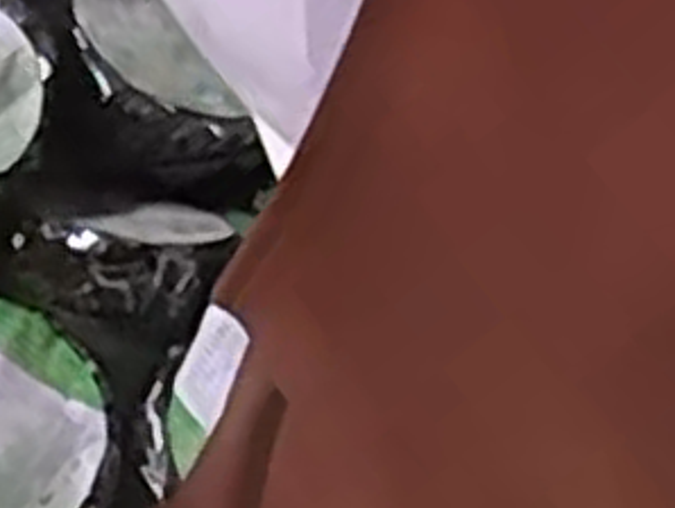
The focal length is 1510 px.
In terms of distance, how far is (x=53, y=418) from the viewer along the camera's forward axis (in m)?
0.838

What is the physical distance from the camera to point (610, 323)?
0.219m

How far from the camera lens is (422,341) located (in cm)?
25.8

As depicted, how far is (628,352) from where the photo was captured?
221 millimetres

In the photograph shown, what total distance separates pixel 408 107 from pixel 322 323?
0.061m

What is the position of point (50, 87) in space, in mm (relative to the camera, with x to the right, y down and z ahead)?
(-172, -100, 896)

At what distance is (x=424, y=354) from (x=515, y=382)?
2.0 centimetres

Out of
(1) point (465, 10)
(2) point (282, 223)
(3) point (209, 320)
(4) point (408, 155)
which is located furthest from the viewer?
(3) point (209, 320)

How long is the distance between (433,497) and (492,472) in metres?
0.021

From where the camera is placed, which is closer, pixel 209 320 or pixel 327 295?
pixel 327 295

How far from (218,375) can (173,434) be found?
0.042 metres

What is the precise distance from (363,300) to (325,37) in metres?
0.050

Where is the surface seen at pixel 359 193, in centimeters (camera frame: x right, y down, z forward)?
(0.4, -1.0, 24.9)

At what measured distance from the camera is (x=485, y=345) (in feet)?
0.809

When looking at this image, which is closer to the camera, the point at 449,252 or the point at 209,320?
the point at 449,252

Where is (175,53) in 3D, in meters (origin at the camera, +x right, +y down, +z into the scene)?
(-0.101, -0.125, 0.932)

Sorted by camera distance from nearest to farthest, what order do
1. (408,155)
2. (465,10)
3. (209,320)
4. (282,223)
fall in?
(465,10) < (408,155) < (282,223) < (209,320)

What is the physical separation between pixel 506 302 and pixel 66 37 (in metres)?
0.721

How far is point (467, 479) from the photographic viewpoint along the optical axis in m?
0.274

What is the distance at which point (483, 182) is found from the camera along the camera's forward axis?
223 millimetres

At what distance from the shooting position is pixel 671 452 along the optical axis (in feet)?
0.759

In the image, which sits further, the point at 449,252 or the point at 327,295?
the point at 327,295

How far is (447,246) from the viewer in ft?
0.784
